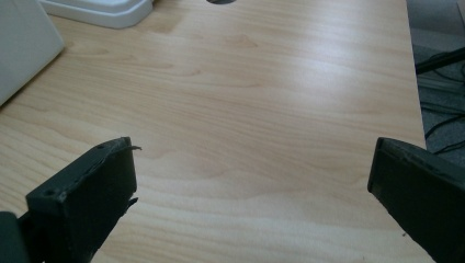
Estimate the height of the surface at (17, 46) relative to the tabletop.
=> About 1.4 inches
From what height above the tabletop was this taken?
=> About 6.7 inches
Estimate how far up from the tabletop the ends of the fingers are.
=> About 2.9 inches
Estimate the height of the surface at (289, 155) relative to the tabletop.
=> About 0.0 inches
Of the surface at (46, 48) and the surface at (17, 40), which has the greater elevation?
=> The surface at (17, 40)
